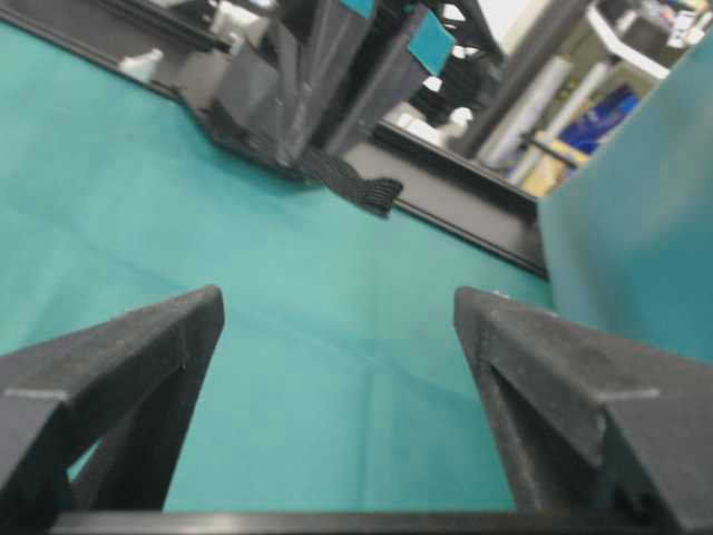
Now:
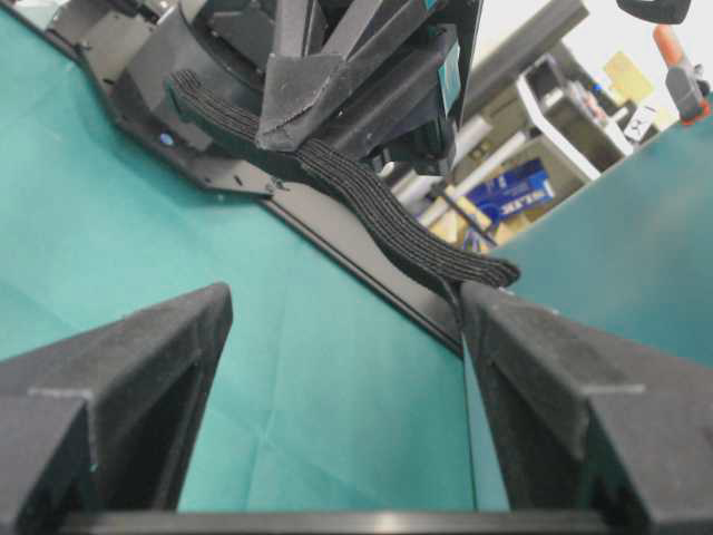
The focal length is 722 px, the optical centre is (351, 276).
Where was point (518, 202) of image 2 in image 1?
[613, 132]
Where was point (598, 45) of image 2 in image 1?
out of view
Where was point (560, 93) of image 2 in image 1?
[633, 13]
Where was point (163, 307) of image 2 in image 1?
on the gripper
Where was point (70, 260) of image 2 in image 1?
[202, 252]
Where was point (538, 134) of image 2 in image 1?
[618, 60]
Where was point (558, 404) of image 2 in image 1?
on the gripper
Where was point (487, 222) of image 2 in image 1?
[583, 158]
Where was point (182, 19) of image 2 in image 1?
[249, 46]
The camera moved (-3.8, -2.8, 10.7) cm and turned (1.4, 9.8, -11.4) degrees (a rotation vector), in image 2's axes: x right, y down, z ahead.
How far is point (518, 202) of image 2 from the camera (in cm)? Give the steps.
In image 1: (613, 132)
Lens distortion: small
Without the rotation = (613, 132) rotated by (-1.4, -9.8, 11.4) degrees = (500, 196)
Shift in x = 500 − 518 = -18 px
Pixels from centre = 500 − 351 = 149 px
Depth = (focal length × move right − pixels from centre × move ahead) / shift = (722 × (-3.8) − 149 × 10.7) / (-18) = (-2743.6 − 1594.3) / (-18) = -4337.9 / (-18) = 241.0 cm
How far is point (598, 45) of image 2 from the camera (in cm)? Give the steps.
In image 1: out of view, so can't triangulate
Depth by eye ≈ 251.7 cm
